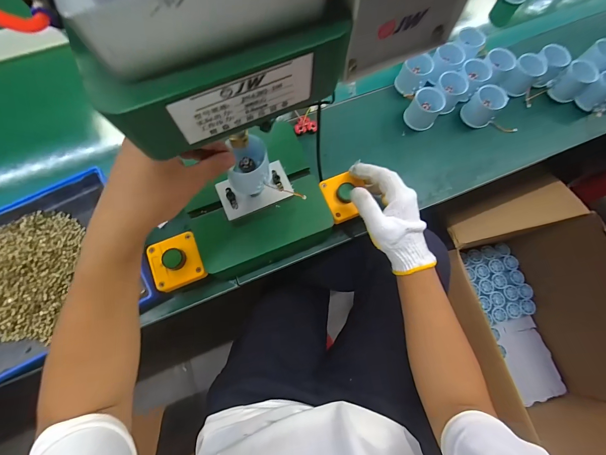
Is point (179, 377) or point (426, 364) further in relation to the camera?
point (179, 377)

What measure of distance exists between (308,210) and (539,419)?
1379 millimetres

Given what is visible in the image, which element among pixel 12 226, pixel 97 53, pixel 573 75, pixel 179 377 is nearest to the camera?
pixel 97 53

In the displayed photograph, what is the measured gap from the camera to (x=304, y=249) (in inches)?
18.56

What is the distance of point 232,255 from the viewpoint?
1.347 feet

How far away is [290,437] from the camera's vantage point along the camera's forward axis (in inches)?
16.22

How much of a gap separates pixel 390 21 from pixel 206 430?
60.4cm

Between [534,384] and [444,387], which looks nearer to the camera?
[444,387]

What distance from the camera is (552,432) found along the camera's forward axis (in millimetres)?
1085

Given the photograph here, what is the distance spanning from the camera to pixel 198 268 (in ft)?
1.30

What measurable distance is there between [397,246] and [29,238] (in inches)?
21.71

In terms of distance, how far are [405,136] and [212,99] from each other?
46.7 cm

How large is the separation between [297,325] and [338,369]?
0.368 feet

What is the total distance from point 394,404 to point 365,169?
0.39 metres

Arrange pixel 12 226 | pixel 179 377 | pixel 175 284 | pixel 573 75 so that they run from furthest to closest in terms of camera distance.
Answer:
1. pixel 179 377
2. pixel 573 75
3. pixel 12 226
4. pixel 175 284

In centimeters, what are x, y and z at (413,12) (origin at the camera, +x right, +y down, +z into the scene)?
(6.5, -12.6, 17.1)

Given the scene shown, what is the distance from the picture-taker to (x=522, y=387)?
3.735 feet

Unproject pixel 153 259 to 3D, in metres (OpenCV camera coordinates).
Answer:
(-0.206, 0.045, 0.402)

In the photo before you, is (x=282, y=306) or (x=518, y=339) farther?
(x=518, y=339)

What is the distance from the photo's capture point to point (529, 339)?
3.685ft

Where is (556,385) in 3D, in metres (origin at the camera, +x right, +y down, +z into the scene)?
(0.941, 0.584, 1.079)

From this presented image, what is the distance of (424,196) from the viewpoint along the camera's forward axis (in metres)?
0.52

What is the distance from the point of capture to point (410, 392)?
1.557ft
